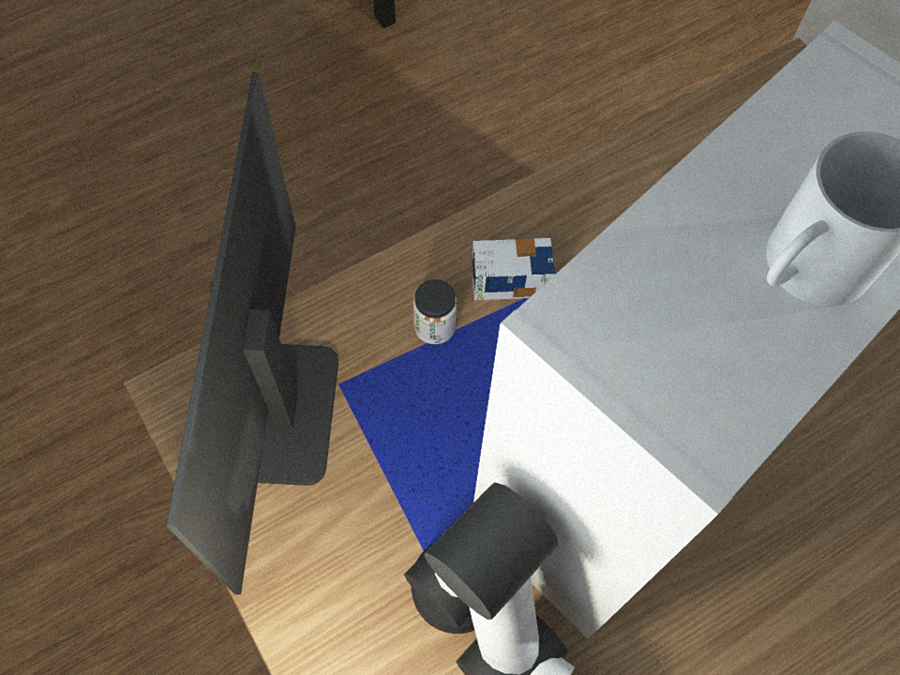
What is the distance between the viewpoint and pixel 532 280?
4.693 ft

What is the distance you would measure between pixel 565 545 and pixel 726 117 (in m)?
0.946

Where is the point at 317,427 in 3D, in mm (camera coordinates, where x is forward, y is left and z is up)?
(1369, 196, -132)

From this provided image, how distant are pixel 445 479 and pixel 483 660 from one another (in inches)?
11.56

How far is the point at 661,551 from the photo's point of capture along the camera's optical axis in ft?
2.710

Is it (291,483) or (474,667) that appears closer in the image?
(474,667)

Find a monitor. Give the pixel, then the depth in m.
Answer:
[249,369], 1.176 m

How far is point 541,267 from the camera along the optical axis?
1.422 m

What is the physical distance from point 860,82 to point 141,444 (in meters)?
1.948

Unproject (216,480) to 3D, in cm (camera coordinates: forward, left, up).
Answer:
(103.7, 26.1, -16.0)

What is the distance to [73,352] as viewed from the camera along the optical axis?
2455mm

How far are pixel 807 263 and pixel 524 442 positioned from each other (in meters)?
0.316

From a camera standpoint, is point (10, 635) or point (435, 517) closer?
point (435, 517)

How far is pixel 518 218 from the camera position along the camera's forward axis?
1547 mm

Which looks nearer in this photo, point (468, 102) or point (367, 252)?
point (367, 252)

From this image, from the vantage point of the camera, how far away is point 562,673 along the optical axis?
1.126 meters

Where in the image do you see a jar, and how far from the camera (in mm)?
(434, 311), 1353 mm

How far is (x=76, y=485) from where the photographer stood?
229.7 cm

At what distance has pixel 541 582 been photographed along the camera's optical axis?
1238 mm
